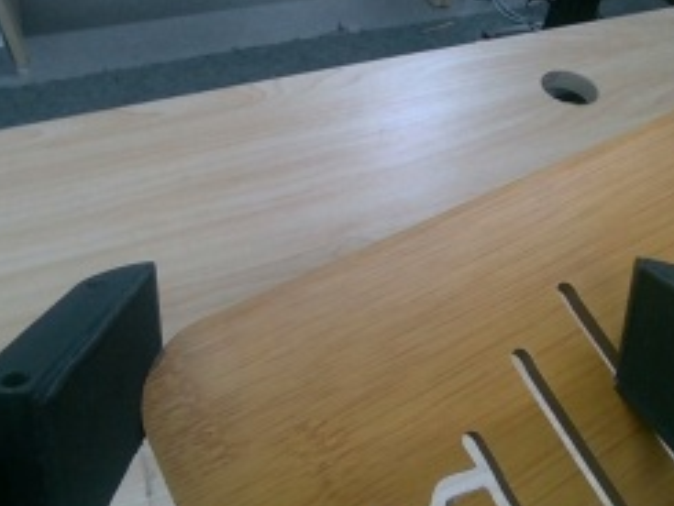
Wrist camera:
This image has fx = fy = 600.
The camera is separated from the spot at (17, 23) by 144.4 cm.
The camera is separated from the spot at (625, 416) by 8.9 cm.
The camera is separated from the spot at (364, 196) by 40.8 cm.
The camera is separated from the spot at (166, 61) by 148.3 cm.
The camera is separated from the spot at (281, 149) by 43.3 cm.
